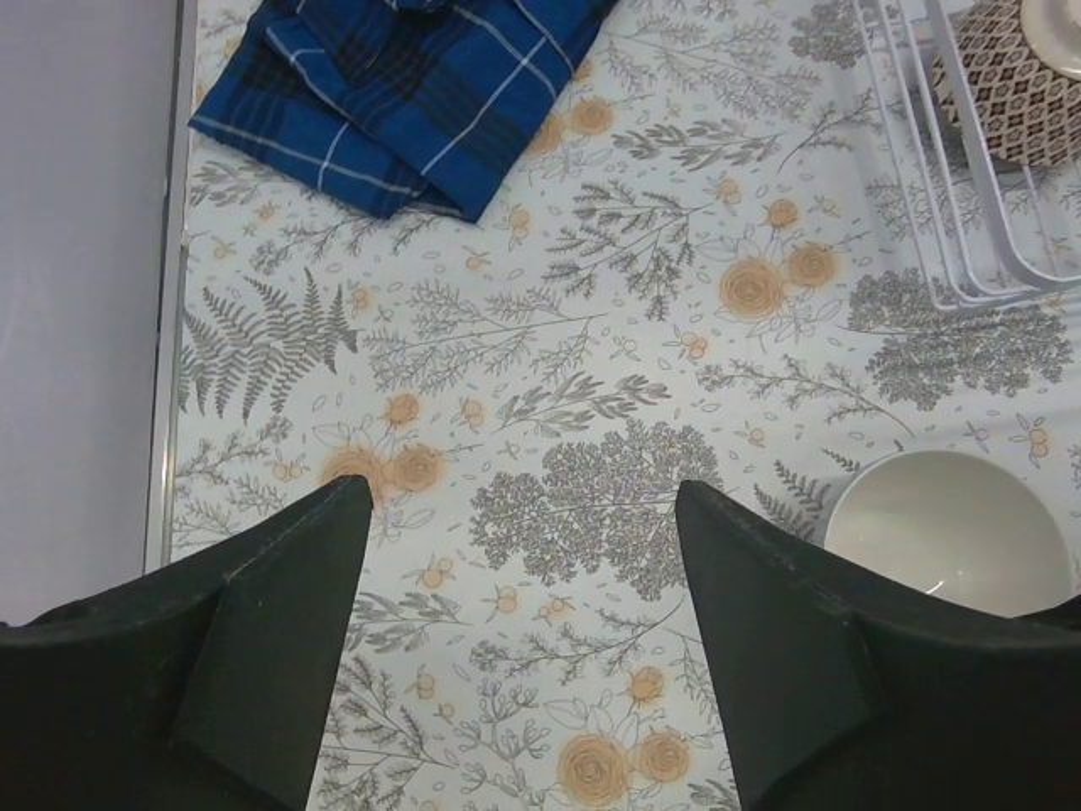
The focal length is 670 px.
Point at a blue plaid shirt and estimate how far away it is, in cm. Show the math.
Pixel: (392, 105)
Opposite edges: (198, 110), (549, 110)
Apparent span = 549 - 198 = 351 px
Actual span ≈ 24.1 cm
Depth = focal length × actual span / apparent span = 670 × 24.1 / 351 = 46.0 cm
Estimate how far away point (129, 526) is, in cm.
44.3
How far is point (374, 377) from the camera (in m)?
0.428
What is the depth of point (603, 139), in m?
0.446
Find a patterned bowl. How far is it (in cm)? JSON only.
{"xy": [1019, 46], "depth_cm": 35.8}
